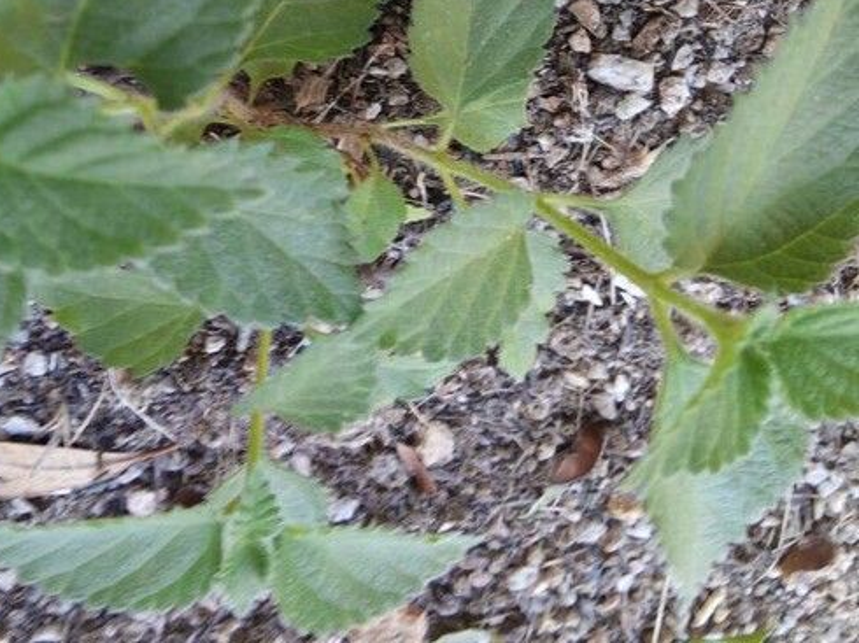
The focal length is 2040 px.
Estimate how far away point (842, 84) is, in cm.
31.7
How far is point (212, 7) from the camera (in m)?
0.298
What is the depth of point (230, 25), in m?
0.299
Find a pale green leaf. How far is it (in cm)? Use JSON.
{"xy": [86, 183], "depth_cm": 29.0}
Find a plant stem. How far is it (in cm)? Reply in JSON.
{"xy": [258, 416], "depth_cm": 38.0}
